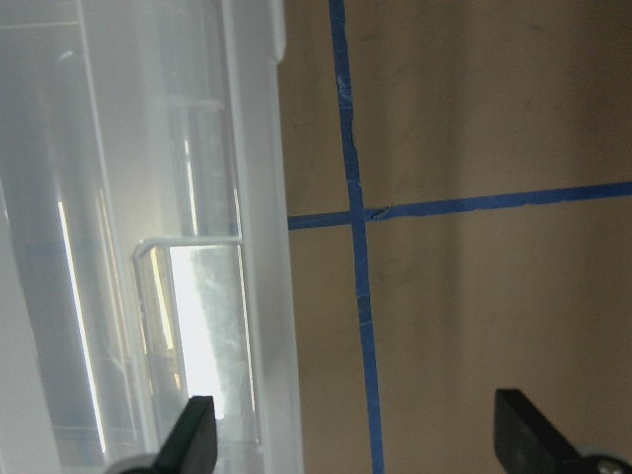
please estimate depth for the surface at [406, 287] Around 0.346 meters.
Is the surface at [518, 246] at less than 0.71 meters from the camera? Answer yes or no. Yes.
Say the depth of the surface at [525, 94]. Around 0.311 meters.
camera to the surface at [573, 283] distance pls Around 0.343 meters.
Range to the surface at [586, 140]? Around 0.318 meters.
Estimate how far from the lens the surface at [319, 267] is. Around 0.344 meters.
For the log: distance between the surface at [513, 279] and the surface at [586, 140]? Around 0.110 meters.
